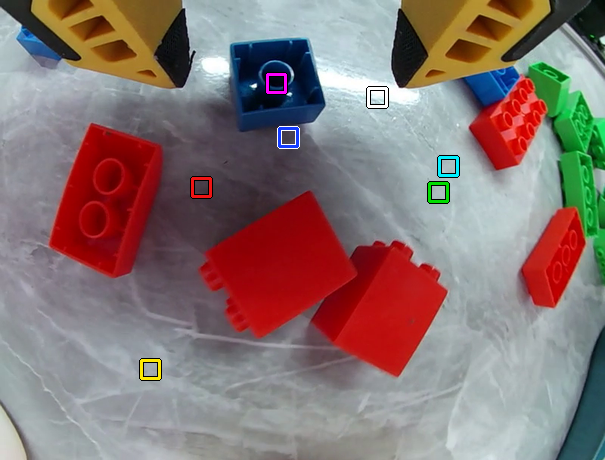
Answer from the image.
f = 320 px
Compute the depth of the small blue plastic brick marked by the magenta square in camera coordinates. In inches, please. ~4.5 in
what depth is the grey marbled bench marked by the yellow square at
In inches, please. ~4.5 in
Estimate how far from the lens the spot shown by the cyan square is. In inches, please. ~5.8 in
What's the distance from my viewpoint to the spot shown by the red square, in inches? ~4.9 in
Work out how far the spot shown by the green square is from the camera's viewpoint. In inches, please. ~5.7 in
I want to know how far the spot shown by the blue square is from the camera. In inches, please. ~5.2 in
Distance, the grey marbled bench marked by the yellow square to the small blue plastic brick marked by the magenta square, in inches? ~5.0 in
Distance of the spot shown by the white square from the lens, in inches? ~5.5 in
